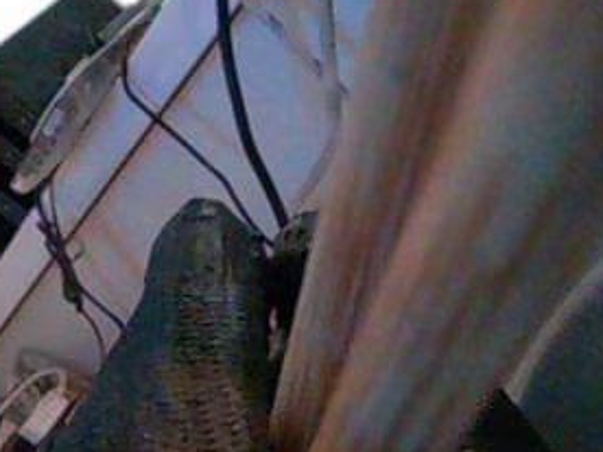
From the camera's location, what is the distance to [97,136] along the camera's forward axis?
58.4 centimetres

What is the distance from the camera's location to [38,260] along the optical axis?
703 millimetres

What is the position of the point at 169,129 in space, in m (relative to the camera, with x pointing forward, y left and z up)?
(0.561, 0.087, 0.062)

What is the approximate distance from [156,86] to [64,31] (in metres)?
0.238

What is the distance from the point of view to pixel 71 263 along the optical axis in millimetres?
666

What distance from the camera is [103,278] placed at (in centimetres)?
70.2

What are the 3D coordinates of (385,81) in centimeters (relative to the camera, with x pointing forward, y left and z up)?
(6.0, -0.6, 1.0)

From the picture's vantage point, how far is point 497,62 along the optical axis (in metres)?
0.053

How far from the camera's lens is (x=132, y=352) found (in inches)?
2.76

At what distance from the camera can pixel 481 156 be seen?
0.182 feet

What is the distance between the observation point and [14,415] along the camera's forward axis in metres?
0.857

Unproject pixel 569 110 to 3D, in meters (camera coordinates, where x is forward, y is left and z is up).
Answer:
(0.051, -0.015, 0.007)

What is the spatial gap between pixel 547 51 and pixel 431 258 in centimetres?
1.7

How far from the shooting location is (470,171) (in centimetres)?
5.6
